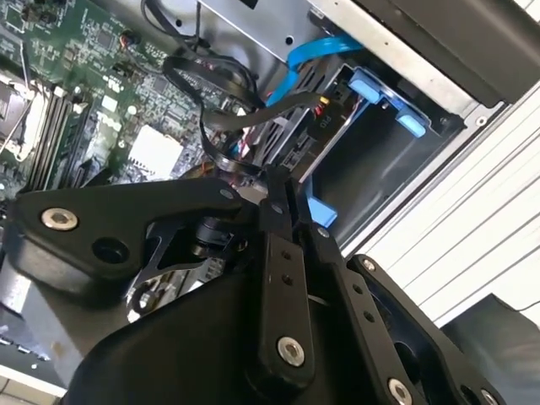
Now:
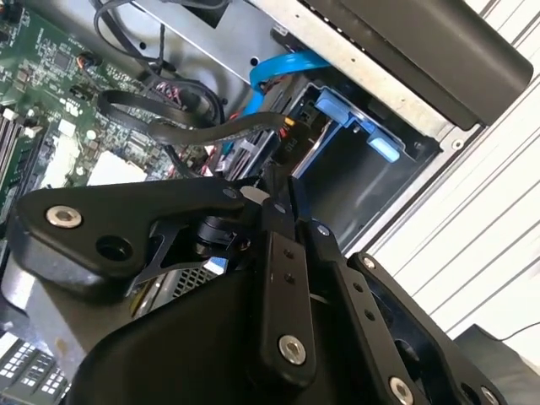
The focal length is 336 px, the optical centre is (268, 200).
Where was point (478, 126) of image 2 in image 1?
[502, 103]
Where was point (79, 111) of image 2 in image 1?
[121, 88]
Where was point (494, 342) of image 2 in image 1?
[512, 312]
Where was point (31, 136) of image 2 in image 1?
[79, 112]
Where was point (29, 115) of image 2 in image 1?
[75, 92]
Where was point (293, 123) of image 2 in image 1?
[327, 102]
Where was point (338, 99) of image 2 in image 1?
[370, 78]
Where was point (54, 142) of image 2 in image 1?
[98, 117]
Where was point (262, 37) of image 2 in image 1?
[298, 18]
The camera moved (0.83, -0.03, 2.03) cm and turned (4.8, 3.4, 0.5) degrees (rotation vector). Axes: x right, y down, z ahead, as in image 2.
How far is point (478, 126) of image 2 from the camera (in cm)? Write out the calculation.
Same point in image 1: (502, 103)
Lens distortion: small
With the camera's turn undone = (502, 103) rotated by (-4.8, -3.4, -0.5) degrees = (469, 134)
Parallax in x = 469 - 478 = -9 px, too small to triangulate
Depth by eye: about 14.6 cm
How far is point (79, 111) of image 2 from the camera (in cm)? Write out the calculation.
Same point in image 1: (121, 88)
Lens distortion: small
With the camera's turn undone = (121, 88) rotated by (-4.8, -3.4, -0.5) degrees = (100, 117)
Parallax in x = 100 - 79 = 21 px
Pixels from centre = 100 - 268 = -168 px
Depth = (focal length * move right - pixels from centre * move ahead) / parallax = (336 * 0.83 - (-168) * 2.03) / 21 = (278.88 - (-341.04)) / 21 = 619.92 / 21 = 29.5 cm
